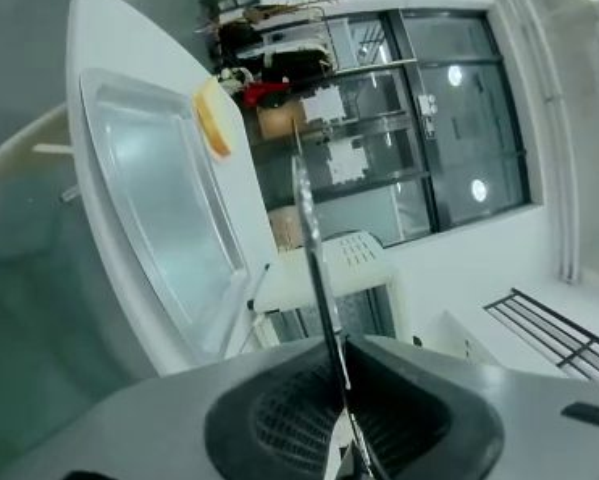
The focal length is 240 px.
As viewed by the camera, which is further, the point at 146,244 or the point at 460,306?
the point at 460,306

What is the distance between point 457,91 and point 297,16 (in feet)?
8.164

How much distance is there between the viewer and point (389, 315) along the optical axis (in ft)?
1.342

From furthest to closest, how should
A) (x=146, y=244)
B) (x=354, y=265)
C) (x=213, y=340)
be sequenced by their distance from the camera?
(x=354, y=265)
(x=213, y=340)
(x=146, y=244)

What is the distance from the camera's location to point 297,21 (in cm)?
250.0

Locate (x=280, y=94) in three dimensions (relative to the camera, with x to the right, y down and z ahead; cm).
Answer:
(-28.1, -176.1, 269.0)

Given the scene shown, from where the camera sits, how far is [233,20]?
231.0 cm

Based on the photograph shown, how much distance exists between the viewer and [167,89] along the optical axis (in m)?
0.259

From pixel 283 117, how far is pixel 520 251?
4.102 meters

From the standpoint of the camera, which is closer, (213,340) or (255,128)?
(213,340)

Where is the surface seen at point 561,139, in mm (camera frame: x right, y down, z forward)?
(3793, -1427, 2156)

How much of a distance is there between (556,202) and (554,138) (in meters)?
1.077

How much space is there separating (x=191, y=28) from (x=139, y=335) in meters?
3.125

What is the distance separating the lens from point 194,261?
0.302 meters

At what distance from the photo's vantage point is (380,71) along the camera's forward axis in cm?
274.6

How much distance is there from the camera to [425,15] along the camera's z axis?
7.926 feet

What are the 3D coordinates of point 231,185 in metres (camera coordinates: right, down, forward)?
(-0.143, -0.112, 0.499)

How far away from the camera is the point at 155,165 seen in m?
0.252

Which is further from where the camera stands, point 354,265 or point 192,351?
point 354,265

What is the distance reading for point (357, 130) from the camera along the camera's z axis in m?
2.968

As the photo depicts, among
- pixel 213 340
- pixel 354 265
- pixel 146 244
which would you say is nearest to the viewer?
pixel 146 244

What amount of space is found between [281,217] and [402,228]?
1758 millimetres

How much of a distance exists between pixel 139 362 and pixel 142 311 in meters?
0.043
